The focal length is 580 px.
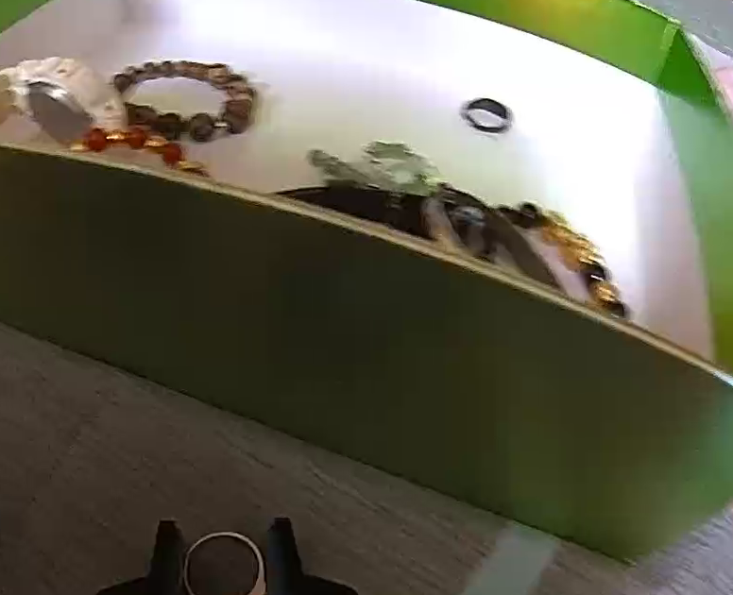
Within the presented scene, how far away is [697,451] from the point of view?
0.09 m

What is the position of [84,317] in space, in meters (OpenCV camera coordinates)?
(-0.065, 0.003, 0.123)

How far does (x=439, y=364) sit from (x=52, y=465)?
94mm

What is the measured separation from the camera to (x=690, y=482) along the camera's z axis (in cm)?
9.8

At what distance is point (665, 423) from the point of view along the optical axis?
8.9cm

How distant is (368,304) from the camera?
93 mm

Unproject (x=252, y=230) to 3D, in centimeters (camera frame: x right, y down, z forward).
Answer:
(-1.7, -1.0, 8.8)

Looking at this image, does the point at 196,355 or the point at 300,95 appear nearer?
the point at 196,355

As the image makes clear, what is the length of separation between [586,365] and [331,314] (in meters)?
0.04

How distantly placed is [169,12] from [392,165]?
16.2 cm

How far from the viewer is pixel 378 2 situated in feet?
0.79

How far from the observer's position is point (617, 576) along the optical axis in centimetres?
12.5

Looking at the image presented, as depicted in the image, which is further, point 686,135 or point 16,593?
point 686,135

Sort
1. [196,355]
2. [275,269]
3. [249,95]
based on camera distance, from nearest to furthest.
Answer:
[275,269] → [196,355] → [249,95]

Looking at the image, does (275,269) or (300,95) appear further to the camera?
(300,95)

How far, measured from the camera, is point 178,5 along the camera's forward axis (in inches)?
10.27

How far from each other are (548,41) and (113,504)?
0.24m

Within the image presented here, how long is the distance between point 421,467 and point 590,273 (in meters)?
0.10

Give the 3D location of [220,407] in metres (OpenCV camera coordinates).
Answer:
(-0.035, 0.026, 0.135)

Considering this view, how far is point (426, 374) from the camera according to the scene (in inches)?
3.99

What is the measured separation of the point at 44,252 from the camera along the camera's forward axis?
10.9 cm

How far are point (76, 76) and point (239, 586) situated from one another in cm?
16.0

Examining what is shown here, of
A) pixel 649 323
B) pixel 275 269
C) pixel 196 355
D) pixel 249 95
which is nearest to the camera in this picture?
pixel 275 269
